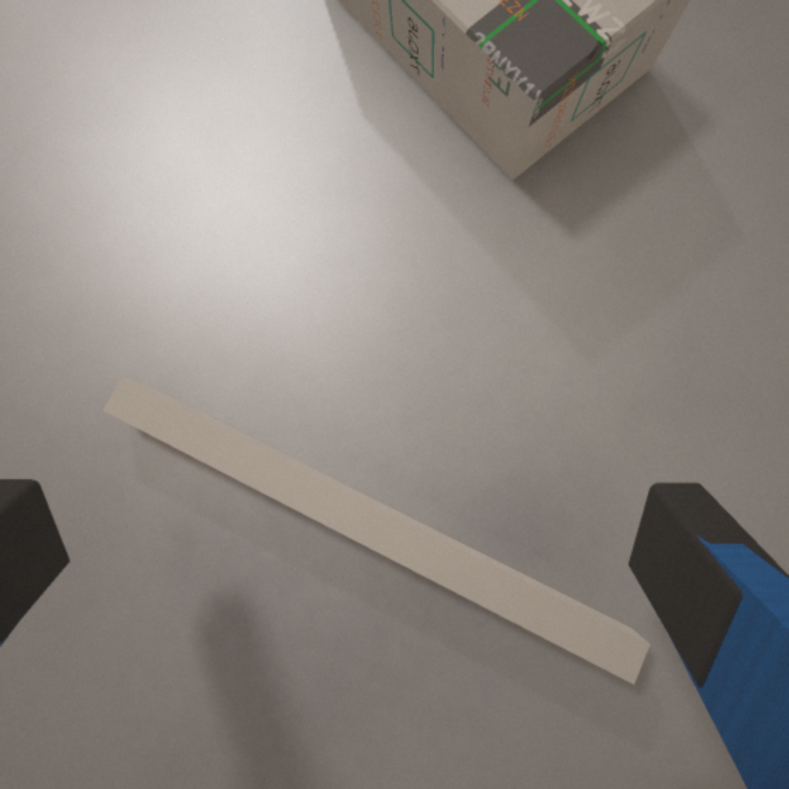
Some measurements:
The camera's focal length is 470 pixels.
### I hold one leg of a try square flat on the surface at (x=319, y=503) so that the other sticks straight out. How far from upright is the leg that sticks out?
0°.

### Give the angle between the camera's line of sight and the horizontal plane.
81°.

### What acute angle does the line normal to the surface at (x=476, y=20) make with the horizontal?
90°.

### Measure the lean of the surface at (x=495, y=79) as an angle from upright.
0°.

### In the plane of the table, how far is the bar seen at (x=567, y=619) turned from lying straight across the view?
26°.

